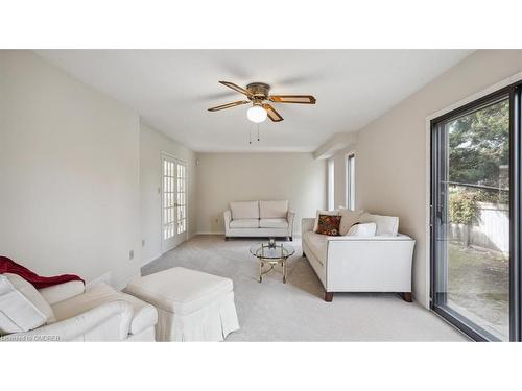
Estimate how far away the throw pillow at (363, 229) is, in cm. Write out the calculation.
Endpoints: (348, 231), (376, 231)
True size: about 31.8 cm
Size in pixels = 376 - 348 = 28 px
Focal length: about 230 px
Distance from the camera = focal length * true size / size in pixels = 230 * 31.8 / 28 = 261.2 cm
